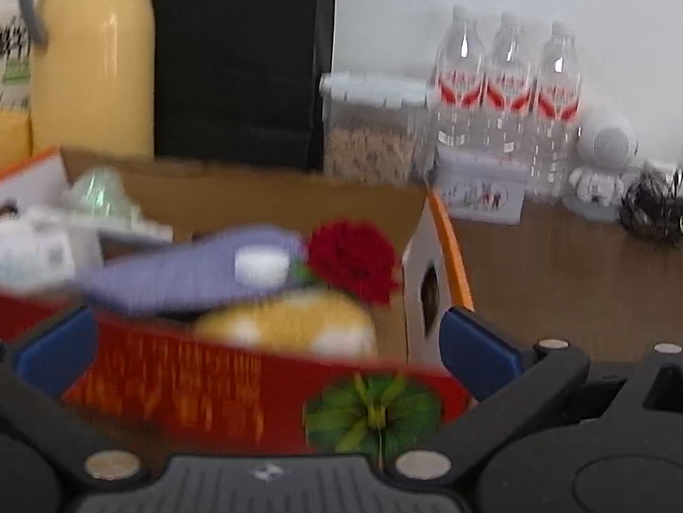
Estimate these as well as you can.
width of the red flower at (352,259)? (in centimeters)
4.9
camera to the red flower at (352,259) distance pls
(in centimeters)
26.4
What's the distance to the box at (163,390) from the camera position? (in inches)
8.7
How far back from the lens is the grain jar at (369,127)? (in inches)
22.0
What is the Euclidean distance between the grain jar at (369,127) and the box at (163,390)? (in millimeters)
402
